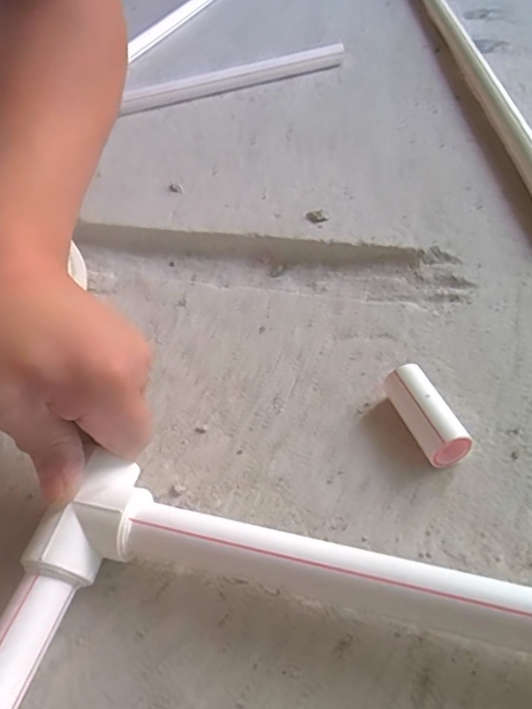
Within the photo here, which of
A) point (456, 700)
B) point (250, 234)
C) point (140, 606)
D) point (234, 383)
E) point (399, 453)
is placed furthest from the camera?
point (250, 234)

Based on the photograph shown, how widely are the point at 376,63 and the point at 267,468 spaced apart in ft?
2.170

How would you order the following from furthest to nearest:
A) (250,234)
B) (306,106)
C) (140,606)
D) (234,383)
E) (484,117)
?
(306,106) > (484,117) > (250,234) > (234,383) > (140,606)

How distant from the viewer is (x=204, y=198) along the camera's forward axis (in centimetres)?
52.4

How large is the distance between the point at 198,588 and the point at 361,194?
374 millimetres

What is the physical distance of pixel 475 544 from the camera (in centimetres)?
26.7

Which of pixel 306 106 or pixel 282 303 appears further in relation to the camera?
pixel 306 106

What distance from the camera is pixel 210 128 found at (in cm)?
64.2

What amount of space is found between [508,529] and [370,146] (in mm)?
432

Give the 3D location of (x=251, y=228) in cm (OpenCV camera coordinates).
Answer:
(-1.3, -11.3, 47.9)

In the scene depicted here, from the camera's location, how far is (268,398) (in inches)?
13.58

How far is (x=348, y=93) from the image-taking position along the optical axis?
2.213 feet

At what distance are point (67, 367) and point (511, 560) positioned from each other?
0.231 metres

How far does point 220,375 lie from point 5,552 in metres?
0.162

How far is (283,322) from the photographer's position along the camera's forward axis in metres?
0.394

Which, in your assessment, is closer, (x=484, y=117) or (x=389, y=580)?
(x=389, y=580)

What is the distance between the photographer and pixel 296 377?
0.355 meters

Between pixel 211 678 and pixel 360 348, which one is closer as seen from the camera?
pixel 211 678

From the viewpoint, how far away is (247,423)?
1.091 ft

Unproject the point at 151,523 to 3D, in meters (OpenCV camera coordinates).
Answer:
(-0.055, 0.081, 0.254)

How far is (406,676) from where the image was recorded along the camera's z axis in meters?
0.232

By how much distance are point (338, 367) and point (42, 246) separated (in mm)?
195

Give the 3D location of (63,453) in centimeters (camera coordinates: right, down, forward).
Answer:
(-9.9, 4.8, 26.0)
